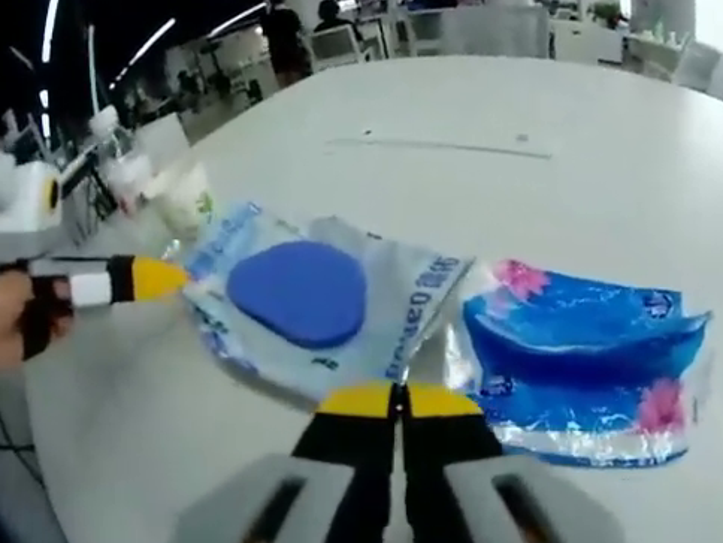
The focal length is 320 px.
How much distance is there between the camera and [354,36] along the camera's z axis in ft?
6.763

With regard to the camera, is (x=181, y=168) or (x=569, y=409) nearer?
(x=569, y=409)

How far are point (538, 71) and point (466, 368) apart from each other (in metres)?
0.679

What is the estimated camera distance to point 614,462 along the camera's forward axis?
0.088 meters

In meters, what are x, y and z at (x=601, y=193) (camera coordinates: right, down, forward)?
(0.206, -0.064, 0.207)

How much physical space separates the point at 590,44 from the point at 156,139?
11.198 feet

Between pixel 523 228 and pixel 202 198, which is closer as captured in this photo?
pixel 523 228

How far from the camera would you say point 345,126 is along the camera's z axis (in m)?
0.432

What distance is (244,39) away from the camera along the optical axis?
13.116ft

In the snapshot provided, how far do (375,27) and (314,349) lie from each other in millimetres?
3695

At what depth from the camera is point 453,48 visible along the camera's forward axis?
952mm

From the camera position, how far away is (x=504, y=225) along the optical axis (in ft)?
0.702

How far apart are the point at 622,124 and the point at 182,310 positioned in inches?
21.86

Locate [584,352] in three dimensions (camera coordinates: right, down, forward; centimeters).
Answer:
(9.7, 3.8, 10.9)

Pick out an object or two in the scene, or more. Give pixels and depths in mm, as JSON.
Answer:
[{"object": "table", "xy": [532, 120], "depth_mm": 323}, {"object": "blue tissue pack", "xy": [584, 359], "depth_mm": 111}]

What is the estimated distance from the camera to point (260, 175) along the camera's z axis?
0.385 m

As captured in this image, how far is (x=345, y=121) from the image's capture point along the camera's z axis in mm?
447

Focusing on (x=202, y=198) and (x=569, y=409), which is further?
(x=202, y=198)
